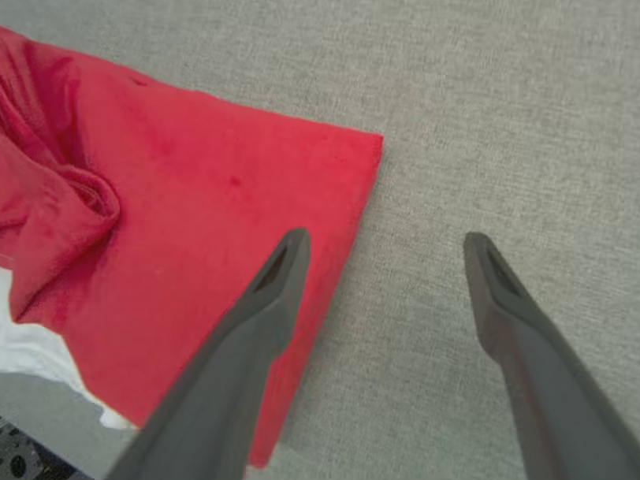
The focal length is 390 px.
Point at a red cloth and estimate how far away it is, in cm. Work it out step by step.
Pixel: (124, 186)
Edge pixels: (75, 362), (173, 87)
Apparent size = √((173 - 75)² + (362 - 87)²) = 292 px
Actual size ≈ 13.3 cm
Depth = focal length × actual size / apparent size = 390 × 13.3 / 292 = 17.8 cm
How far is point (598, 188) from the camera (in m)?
0.15
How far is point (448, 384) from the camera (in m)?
0.15
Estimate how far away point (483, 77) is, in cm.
16.1
